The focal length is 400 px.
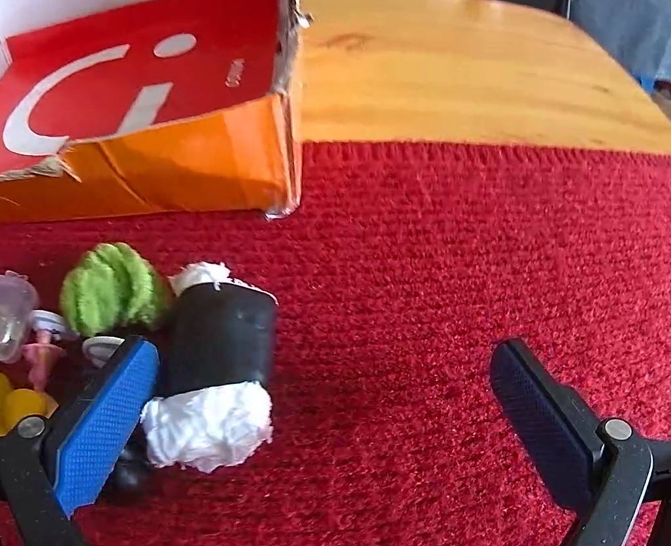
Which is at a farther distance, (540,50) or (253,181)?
(540,50)

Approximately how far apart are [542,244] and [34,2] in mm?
401

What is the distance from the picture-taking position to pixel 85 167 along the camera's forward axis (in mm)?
109

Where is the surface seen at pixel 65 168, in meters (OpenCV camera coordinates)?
(-0.086, -0.031, 0.104)

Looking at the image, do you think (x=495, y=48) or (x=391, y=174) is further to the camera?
(x=495, y=48)

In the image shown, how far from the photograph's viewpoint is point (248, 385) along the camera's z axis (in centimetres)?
10.4

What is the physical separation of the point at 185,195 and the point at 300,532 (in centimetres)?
12.2

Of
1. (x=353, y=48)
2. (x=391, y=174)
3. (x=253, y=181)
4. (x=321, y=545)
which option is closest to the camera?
(x=321, y=545)

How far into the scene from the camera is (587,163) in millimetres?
190

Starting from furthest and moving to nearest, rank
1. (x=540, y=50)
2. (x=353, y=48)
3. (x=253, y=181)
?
(x=540, y=50) > (x=353, y=48) > (x=253, y=181)

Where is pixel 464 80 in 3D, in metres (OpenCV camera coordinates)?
(0.088, -0.127, 0.238)

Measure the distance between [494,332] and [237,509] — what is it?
0.10 m

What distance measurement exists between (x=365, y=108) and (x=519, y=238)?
112 millimetres

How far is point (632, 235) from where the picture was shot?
0.16 meters

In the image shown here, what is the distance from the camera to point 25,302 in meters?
0.12

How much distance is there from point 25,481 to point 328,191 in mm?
149

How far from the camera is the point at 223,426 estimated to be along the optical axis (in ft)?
0.32

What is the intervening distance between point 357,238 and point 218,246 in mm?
54

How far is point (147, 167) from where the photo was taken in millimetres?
118

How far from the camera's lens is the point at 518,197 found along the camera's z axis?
171 mm

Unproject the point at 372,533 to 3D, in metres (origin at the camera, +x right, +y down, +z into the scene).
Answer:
(0.011, 0.076, 0.099)

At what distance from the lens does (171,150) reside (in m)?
0.11

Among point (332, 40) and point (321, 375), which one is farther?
point (332, 40)
